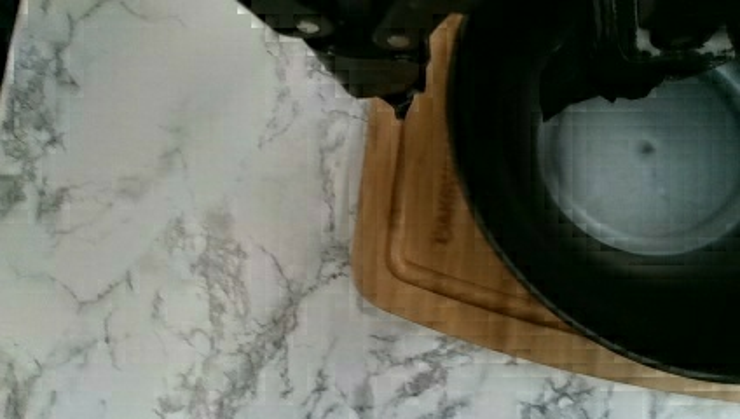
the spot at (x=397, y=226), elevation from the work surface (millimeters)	20
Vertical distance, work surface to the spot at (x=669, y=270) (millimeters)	18
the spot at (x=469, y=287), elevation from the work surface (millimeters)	19
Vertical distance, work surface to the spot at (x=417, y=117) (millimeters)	20
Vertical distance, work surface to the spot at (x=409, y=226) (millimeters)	19
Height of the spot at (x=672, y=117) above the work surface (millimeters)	15
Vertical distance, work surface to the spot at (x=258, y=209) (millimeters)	0
